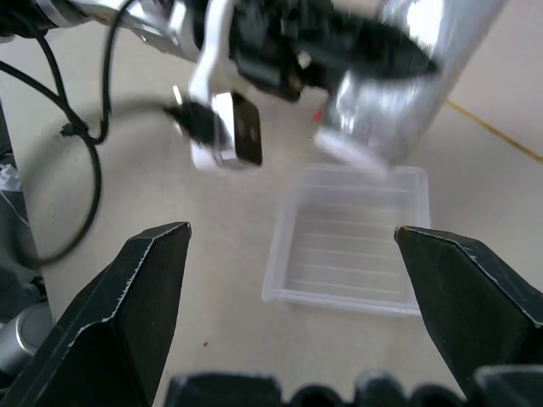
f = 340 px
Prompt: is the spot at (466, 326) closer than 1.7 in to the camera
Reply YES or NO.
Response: NO

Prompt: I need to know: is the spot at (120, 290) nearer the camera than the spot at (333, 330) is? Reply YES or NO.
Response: YES

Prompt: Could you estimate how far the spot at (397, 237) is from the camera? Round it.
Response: Looking through the camera, the spot at (397, 237) is about 4 in away.

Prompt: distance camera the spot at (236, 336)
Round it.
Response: The distance from the camera to the spot at (236, 336) is 10 in.

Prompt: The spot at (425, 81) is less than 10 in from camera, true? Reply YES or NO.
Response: YES

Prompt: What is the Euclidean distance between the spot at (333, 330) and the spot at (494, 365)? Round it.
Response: The spot at (333, 330) and the spot at (494, 365) are 7 in apart.

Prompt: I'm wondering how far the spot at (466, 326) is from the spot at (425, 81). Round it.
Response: Straight-line distance, the spot at (425, 81) to the spot at (466, 326): 5 in.

